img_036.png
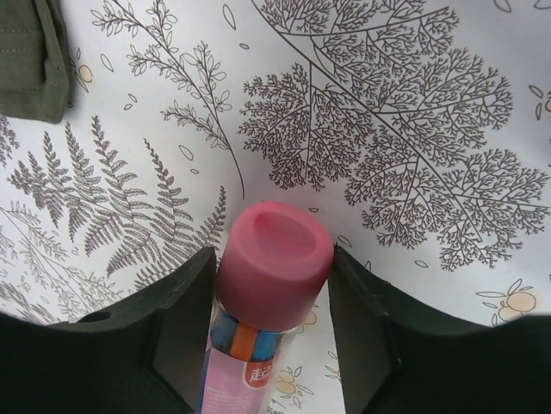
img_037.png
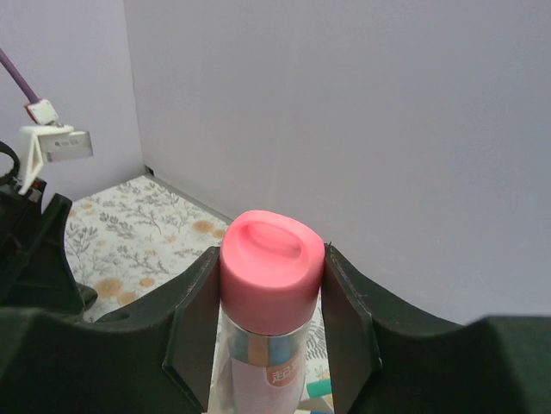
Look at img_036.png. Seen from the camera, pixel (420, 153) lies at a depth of 0.123 m.
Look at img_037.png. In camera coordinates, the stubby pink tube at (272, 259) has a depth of 0.125 m.
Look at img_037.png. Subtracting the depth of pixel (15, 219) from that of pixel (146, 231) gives 0.349 m.
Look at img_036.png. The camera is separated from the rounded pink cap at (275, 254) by 0.125 m.
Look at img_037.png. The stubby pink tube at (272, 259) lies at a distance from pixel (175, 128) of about 0.642 m.
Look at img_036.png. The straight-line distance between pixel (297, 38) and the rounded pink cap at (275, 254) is 0.078 m.
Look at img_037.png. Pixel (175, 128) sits 0.702 m from the camera.
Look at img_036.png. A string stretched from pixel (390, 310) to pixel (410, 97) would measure 0.075 m.
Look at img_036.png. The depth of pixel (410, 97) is 0.116 m.
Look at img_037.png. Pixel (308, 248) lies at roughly 0.127 m from the camera.
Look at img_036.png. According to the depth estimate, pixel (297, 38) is 0.120 m from the camera.
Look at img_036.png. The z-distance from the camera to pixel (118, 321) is 0.069 m.
